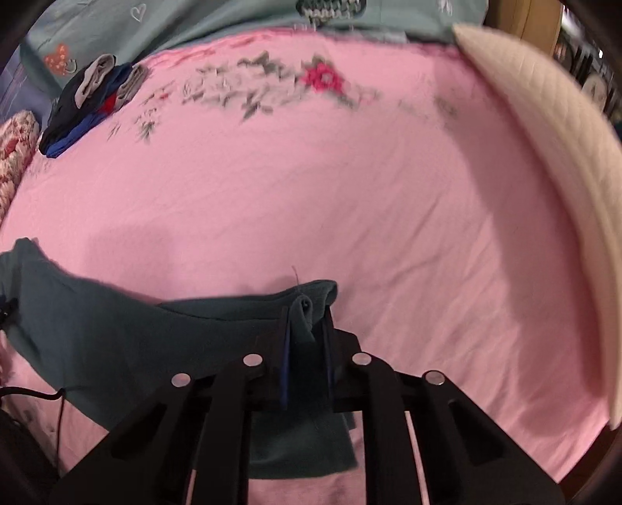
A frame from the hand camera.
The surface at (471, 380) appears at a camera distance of 12.8 cm.
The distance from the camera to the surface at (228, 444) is 4.2 cm.
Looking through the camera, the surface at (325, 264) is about 17.1 cm away.
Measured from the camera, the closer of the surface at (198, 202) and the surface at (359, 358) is the surface at (359, 358).
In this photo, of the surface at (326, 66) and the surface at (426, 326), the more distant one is the surface at (326, 66).
